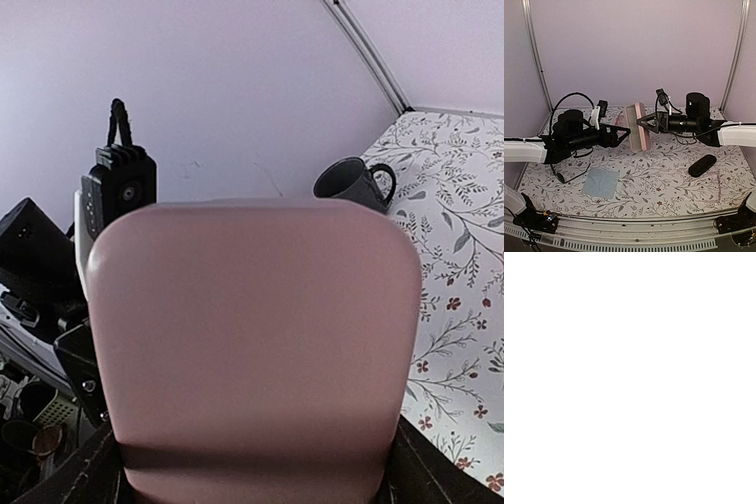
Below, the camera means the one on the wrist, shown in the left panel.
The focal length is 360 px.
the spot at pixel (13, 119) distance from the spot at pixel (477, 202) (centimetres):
76.7
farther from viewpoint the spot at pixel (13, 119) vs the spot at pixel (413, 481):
spot at pixel (13, 119)
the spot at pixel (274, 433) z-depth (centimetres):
7.2
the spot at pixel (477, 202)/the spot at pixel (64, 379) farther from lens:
spot at pixel (64, 379)
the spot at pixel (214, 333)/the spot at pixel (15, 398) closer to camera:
spot at pixel (214, 333)
